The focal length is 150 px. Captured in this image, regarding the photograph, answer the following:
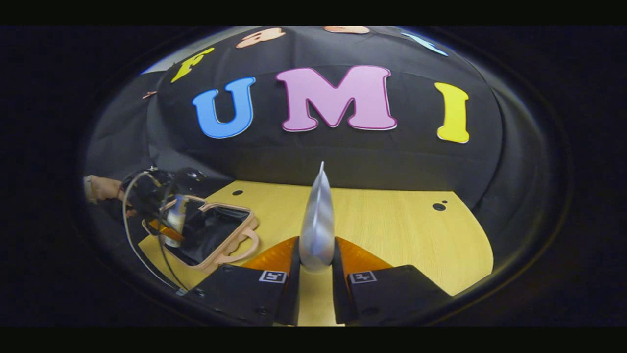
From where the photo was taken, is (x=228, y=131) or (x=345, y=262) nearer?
(x=345, y=262)

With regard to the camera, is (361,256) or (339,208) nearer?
(361,256)

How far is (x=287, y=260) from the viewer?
98mm

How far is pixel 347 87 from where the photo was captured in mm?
345

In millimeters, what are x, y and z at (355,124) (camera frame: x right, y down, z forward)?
(137, -238, 431)

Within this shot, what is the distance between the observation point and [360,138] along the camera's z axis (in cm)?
46.2

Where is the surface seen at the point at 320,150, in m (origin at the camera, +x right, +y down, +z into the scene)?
(0.023, -0.157, 0.528)

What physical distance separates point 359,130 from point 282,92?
0.995 ft

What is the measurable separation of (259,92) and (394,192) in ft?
2.315

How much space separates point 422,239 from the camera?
31.7 cm

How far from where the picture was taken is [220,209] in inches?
17.30

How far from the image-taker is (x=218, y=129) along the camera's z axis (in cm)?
50.3

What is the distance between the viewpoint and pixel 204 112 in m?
0.408

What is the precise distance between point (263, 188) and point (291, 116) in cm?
39.9

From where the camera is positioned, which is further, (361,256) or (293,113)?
(293,113)

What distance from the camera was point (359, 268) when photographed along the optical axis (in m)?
0.084

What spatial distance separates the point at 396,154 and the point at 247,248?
23.46 inches

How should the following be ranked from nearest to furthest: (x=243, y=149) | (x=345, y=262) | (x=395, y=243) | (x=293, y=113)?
(x=345, y=262)
(x=395, y=243)
(x=293, y=113)
(x=243, y=149)

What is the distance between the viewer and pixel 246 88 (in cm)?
37.5

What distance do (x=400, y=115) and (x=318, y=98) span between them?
280mm

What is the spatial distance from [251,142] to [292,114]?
22.6 cm

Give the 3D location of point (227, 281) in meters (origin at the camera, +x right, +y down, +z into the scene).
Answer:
(-0.048, 0.059, 0.053)

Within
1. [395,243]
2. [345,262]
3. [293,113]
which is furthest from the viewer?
[293,113]
